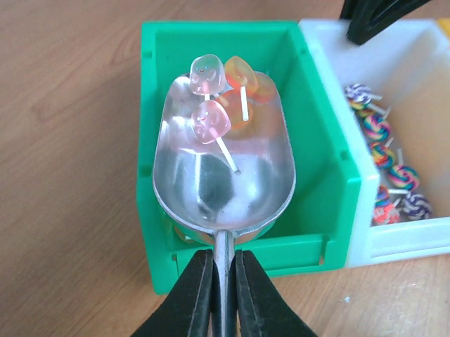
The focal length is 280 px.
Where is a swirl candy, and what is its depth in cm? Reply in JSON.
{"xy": [377, 128], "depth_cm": 25.8}
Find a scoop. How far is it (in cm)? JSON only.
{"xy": [221, 207], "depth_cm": 10.6}
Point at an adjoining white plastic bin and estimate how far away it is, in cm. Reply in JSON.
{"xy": [396, 62], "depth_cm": 24.9}
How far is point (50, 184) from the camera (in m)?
0.220
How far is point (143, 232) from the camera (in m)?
0.142
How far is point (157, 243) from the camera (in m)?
0.145
